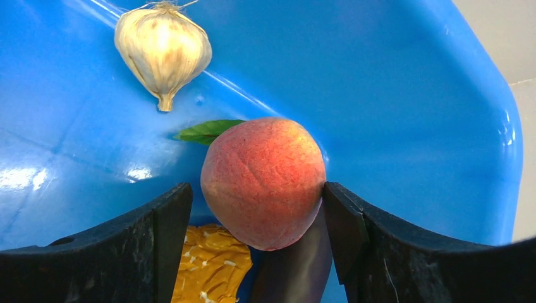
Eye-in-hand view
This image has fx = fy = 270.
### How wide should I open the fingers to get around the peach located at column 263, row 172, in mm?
Approx. 66 millimetres.

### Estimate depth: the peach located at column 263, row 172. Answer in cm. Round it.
Approx. 13 centimetres.

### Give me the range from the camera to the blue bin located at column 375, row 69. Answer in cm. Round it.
Approx. 15 centimetres.

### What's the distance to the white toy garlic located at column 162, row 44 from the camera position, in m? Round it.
Approx. 0.13 metres.

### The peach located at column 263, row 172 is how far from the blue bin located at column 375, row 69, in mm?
Approx. 83 millimetres.

